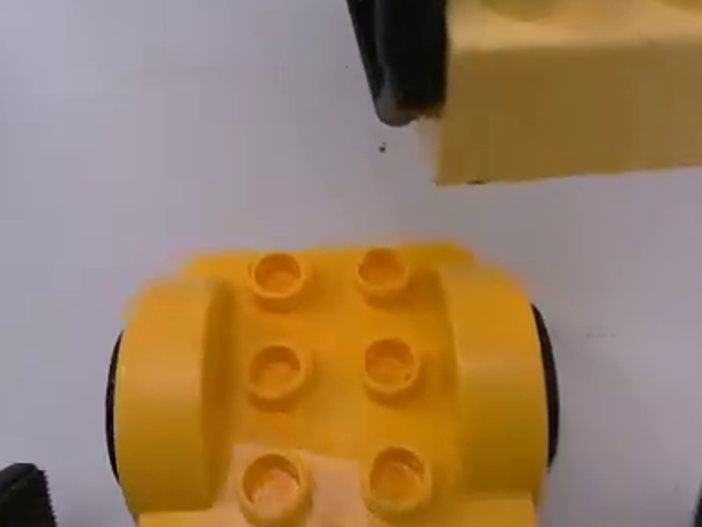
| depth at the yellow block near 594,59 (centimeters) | 6.2 |
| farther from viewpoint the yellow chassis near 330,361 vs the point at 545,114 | yellow chassis near 330,361 |
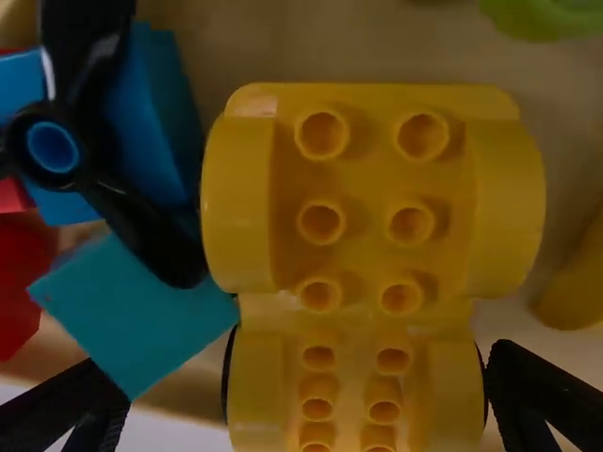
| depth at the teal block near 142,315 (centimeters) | 7.6 |
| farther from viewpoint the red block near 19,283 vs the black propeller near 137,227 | red block |
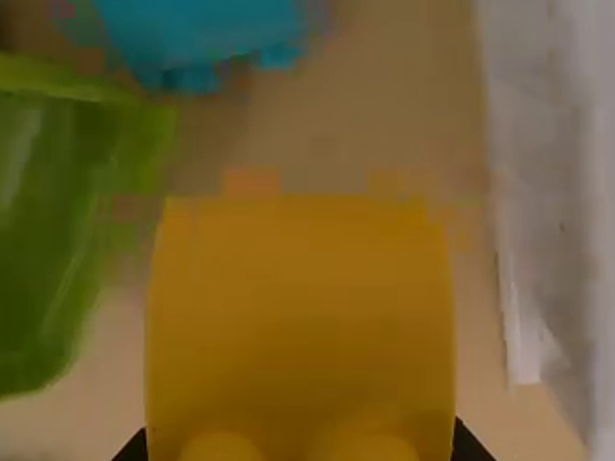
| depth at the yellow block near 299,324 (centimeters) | 7.6 |
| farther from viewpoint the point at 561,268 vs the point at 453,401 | point at 561,268 |
